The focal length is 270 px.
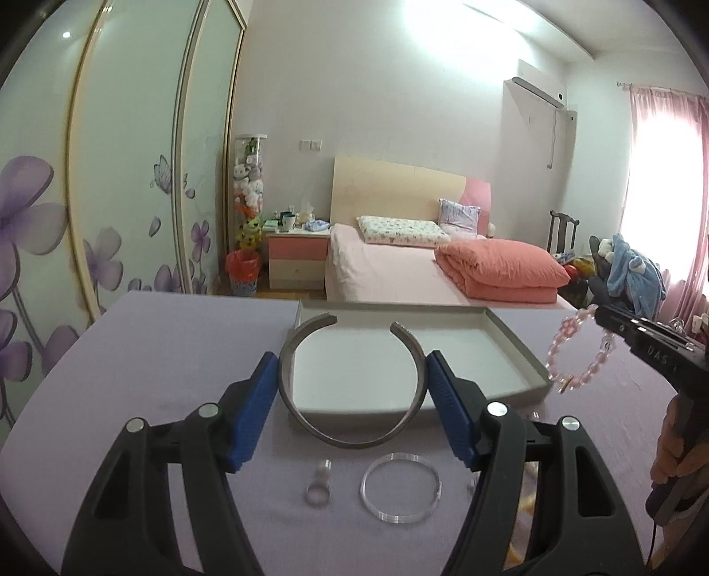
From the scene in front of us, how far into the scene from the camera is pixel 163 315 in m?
0.375

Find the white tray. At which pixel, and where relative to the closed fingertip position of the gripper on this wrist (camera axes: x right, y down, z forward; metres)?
[516, 350], offset (0.252, 0.059, 0.228)

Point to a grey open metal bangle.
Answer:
(350,437)

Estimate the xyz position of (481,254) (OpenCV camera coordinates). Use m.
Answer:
(0.640, -0.176, 1.253)

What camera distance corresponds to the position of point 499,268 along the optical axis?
1203mm

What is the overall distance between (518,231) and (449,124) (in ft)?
4.519

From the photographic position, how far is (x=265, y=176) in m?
2.017

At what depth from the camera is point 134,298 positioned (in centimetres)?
40.2

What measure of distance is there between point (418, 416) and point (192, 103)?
1767mm

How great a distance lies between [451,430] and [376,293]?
45.53 inches

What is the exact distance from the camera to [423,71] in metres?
1.772

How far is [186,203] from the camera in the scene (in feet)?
4.258

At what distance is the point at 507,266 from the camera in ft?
3.973

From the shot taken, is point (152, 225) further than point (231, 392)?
Yes

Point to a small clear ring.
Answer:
(319, 488)

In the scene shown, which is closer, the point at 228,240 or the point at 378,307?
the point at 378,307

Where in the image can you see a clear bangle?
(401, 488)

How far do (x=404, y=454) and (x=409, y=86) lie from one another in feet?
8.313

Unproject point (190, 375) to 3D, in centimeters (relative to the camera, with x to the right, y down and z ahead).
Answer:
(-19.8, 10.4, 27.6)

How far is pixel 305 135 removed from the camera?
192.9cm

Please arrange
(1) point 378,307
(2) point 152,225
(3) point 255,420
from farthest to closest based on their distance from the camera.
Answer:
(2) point 152,225 > (1) point 378,307 > (3) point 255,420
